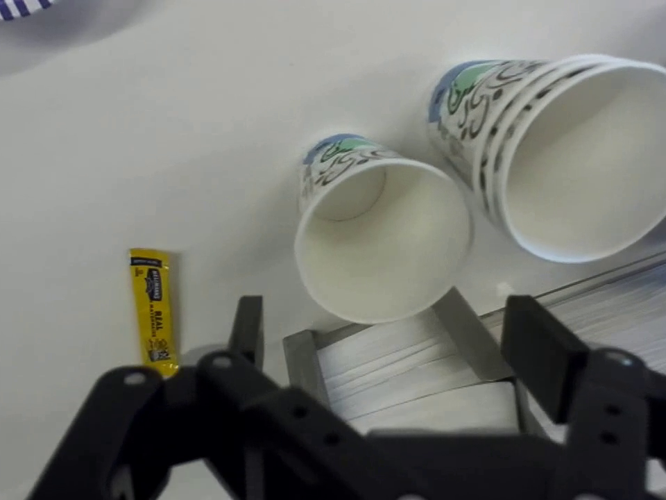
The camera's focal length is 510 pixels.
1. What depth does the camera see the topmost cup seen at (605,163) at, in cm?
25.9 centimeters
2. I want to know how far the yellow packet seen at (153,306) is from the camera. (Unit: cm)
35.3 centimeters
